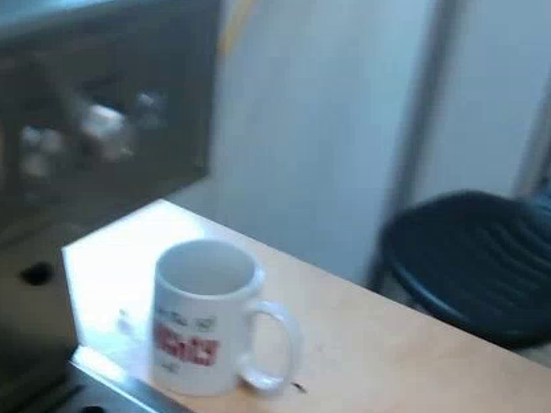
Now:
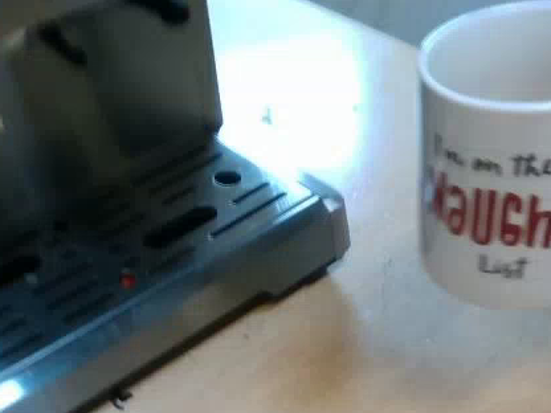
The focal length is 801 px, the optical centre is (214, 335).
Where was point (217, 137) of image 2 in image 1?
[76, 359]
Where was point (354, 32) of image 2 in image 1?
[199, 227]
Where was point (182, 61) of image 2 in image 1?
[36, 296]
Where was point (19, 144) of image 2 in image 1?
out of view
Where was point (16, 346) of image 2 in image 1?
out of view
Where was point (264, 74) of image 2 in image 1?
[114, 275]
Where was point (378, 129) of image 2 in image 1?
hidden
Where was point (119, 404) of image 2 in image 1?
out of view
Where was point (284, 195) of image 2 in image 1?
out of view
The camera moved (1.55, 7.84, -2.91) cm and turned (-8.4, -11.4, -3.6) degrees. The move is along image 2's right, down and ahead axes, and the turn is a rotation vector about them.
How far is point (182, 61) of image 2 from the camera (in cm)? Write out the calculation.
Match in image 1: (36, 296)
Lens distortion: small
With the camera's turn undone = (36, 296) rotated by (8.4, 11.4, 3.6) degrees = (203, 172)
Shift in y = 172 − 61 = 111 px
Pixels from centre = 172 − 335 = -163 px
Depth = (focal length × move down − pixels from centre × move ahead) / shift = (801 × 7.84 − (-163) × (-2.91)) / 111 = (6279.84 − 474.33) / 111 = 5805.51 / 111 = 52.3 cm
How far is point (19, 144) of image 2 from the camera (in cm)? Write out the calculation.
Match in image 1: out of view, so can't triangulate
Estimated depth ≈ 47.2 cm
